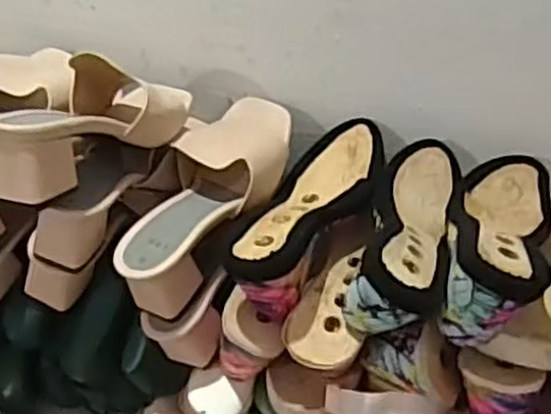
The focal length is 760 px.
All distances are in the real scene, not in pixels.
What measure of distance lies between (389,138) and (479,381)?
0.834 ft

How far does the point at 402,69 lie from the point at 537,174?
0.151m

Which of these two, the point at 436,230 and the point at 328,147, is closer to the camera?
the point at 436,230

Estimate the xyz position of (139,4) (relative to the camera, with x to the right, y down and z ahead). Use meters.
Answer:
(-0.131, -0.193, 0.714)

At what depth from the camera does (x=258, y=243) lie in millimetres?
583

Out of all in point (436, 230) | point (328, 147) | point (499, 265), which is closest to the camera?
point (499, 265)

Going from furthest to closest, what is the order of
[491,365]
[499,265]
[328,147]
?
1. [328,147]
2. [491,365]
3. [499,265]

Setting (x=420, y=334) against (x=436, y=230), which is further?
(x=436, y=230)

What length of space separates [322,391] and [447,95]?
0.289 meters

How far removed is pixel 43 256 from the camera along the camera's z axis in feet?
2.009

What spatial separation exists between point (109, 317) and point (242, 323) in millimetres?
125

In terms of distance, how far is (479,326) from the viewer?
53.0 cm

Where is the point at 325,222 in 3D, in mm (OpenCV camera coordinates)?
(42, 13, 642)

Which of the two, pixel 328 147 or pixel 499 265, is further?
pixel 328 147

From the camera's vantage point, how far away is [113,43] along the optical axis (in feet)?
2.462

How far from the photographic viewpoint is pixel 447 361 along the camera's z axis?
599 millimetres

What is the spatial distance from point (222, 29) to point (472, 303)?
0.347 metres

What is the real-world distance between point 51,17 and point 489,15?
1.381ft

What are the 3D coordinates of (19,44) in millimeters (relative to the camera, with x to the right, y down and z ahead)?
(-269, -171, 781)

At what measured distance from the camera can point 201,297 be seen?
633 mm

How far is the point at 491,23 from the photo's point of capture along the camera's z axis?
2.168ft

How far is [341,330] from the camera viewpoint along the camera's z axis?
1.956 ft

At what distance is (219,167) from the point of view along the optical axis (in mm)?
635
